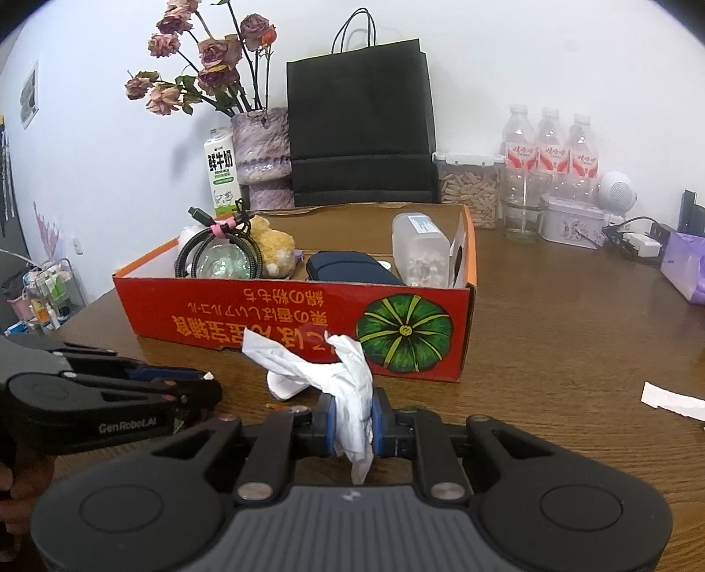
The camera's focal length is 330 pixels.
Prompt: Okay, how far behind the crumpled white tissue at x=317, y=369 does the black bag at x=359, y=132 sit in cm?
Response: 35.0 centimetres

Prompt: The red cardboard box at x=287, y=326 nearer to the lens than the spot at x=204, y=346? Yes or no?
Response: yes

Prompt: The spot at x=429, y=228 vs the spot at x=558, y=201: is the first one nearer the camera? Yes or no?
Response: yes

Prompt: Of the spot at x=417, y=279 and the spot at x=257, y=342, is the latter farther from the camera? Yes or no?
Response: no

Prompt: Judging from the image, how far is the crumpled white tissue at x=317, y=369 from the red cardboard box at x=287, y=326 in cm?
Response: 9.0 centimetres

